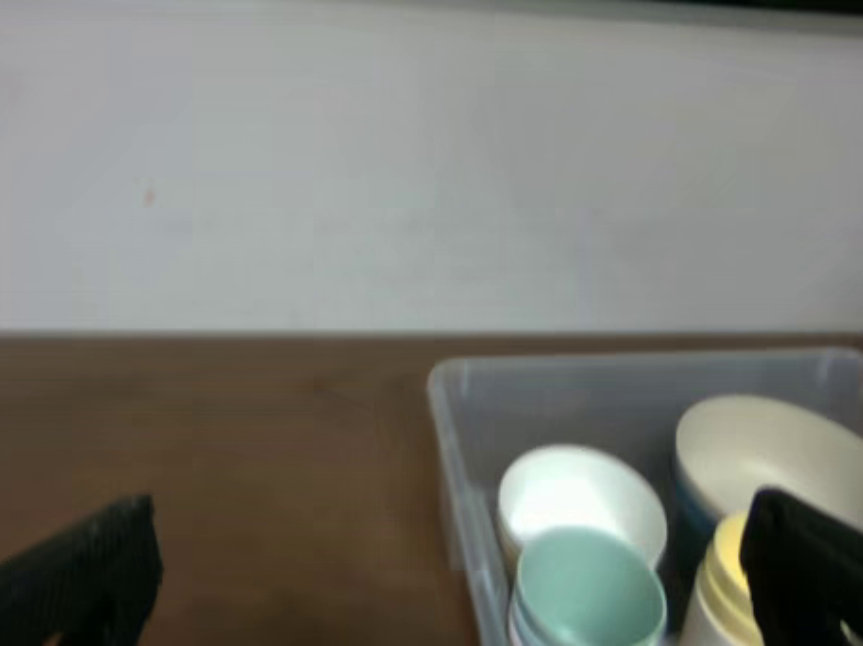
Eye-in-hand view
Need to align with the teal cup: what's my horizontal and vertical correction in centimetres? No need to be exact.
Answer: Jog 9 cm to the right and 23 cm down.
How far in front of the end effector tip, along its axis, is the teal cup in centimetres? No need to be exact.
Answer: 17 cm in the pointing direction.
